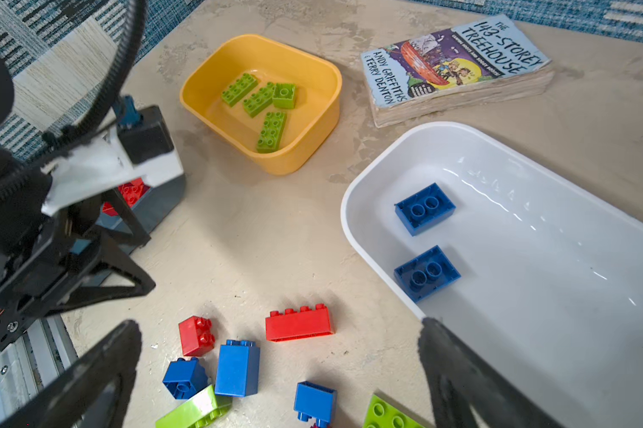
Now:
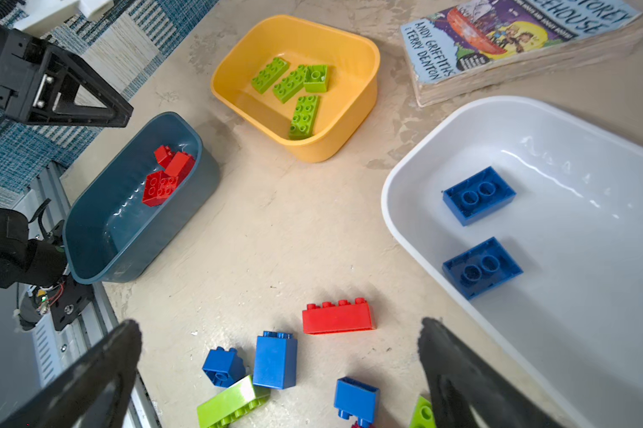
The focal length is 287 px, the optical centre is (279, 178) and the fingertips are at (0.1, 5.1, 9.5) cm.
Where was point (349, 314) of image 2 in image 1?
[310, 320]
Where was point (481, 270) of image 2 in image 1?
[426, 275]
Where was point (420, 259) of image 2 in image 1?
[375, 266]
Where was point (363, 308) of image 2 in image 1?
[323, 314]
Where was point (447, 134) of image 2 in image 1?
[399, 153]
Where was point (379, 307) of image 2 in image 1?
[338, 312]
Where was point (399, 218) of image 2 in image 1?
[356, 228]
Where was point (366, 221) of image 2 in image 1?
[327, 232]
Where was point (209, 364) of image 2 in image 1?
[170, 376]
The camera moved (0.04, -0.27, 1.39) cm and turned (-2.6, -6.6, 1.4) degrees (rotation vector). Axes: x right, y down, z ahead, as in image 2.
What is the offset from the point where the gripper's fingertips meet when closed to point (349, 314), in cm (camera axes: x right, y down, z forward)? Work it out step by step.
Match in image 1: (310, 320)
Lens distortion: small
Corrected for the turn = (310, 320) rotated by (2.6, 6.6, -1.4) degrees = (346, 306)
Shift in y = 306 - 314 = -8 px, too small to triangulate
Depth by eye ≈ 26.4 cm
Right of the camera ≈ 6.4 cm
Down from the camera ≈ 11.7 cm
Offset = (right, down, depth) - fingertips = (6.4, 11.7, 26.4) - (0.1, 5.1, 9.5) = (6.3, 6.6, 16.9) cm
Would closing now pinch that exact spot? no
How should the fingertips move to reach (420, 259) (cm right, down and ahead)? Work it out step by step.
Match in image 1: (375, 266)
Lens distortion: small
Corrected for the turn = (375, 266) rotated by (2.6, 6.6, -1.4) degrees = (414, 253)
Shift in x = 414 - 420 = -6 px, too small to triangulate
Depth by eye ≈ 22.8 cm
Right of the camera ≈ 11.2 cm
Down from the camera ≈ 6.0 cm
Offset = (right, down, depth) - fingertips = (11.2, 6.0, 22.8) - (0.1, 5.1, 9.5) = (11.1, 0.9, 13.3) cm
Would closing now pinch that exact spot? no
